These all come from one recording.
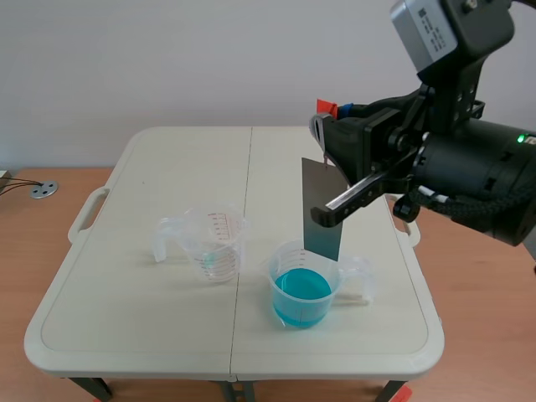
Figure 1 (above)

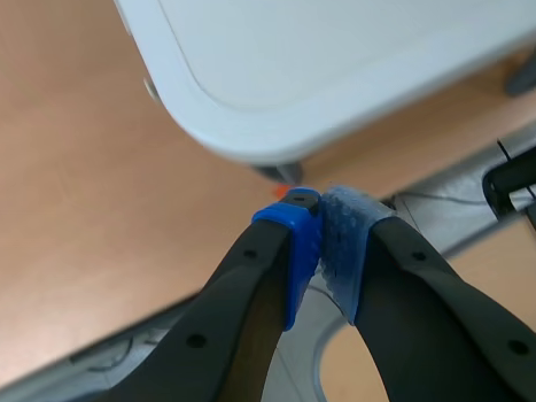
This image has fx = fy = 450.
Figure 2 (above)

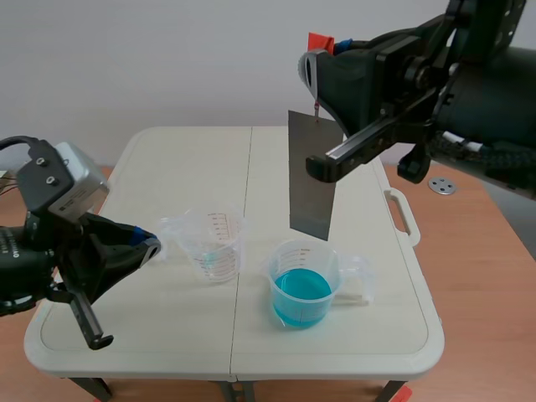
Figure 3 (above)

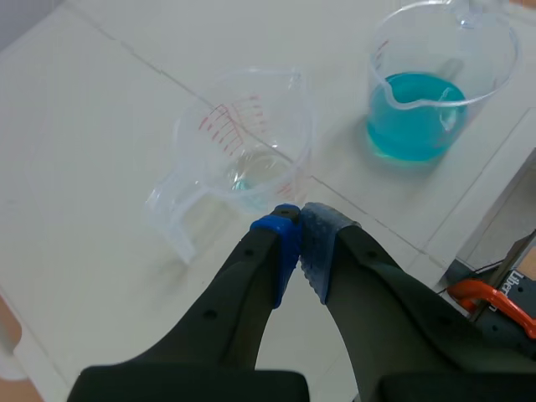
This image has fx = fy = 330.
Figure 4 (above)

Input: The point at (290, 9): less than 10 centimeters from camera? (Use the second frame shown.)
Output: no
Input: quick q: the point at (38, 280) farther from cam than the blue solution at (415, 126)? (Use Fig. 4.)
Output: yes
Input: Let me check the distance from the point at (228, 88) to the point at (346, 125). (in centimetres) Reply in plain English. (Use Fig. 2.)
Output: Approximately 6.6 centimeters.
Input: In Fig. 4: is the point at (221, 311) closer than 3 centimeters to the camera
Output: no
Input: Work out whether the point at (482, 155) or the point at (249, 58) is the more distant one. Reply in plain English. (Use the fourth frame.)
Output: It would be the point at (249, 58).
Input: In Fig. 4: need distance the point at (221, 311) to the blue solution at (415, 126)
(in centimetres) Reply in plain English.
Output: 21.4 centimeters
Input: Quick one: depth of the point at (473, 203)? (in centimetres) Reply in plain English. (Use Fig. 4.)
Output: Estimated at 25.7 centimeters.
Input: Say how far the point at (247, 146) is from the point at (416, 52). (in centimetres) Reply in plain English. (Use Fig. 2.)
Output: About 9.7 centimeters.
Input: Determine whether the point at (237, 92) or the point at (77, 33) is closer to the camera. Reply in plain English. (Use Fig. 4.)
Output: The point at (237, 92) sits closer.
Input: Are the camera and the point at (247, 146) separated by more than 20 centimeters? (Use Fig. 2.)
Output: yes
